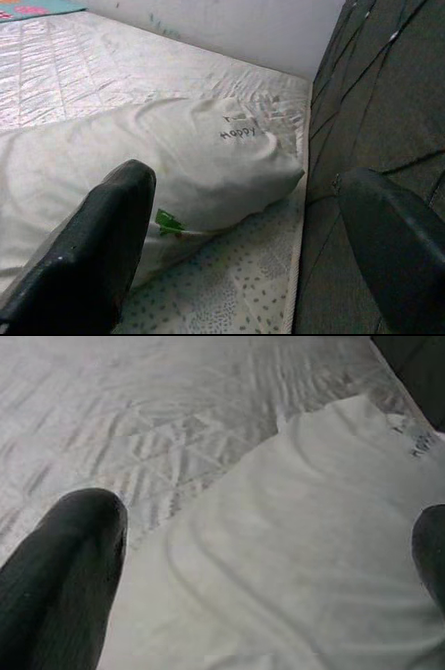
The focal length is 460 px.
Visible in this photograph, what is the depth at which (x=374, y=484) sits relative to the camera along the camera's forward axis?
47.7cm

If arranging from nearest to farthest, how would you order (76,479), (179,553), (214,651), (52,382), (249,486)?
(214,651) → (179,553) → (249,486) → (76,479) → (52,382)

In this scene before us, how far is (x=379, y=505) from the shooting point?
17.66 inches

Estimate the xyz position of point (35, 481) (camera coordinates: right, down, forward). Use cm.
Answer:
(-28.0, -3.4, 71.7)

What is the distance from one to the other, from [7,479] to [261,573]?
1.638 feet

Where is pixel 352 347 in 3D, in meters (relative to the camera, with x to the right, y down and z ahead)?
(0.349, -0.418, 1.224)

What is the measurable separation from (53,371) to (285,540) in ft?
2.722

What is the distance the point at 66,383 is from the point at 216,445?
39.2 cm

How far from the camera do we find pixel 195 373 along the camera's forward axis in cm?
106.1

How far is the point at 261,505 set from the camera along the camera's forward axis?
0.448 m

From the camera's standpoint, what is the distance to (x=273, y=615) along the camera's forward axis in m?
0.349

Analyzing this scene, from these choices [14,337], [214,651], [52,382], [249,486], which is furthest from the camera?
[14,337]

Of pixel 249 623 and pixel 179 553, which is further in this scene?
pixel 179 553

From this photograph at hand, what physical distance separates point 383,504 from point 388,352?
83.3 cm

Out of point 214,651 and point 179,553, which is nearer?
point 214,651

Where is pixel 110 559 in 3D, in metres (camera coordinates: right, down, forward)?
(-0.022, 0.011, 0.093)

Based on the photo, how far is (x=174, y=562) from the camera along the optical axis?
403 mm

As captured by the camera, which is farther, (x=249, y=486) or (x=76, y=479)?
(x=76, y=479)

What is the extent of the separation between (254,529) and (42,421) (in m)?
0.593

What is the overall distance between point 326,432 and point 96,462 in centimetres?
38.0

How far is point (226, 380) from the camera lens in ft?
3.408

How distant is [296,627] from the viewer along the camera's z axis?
0.342 meters

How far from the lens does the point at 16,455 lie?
30.27 inches
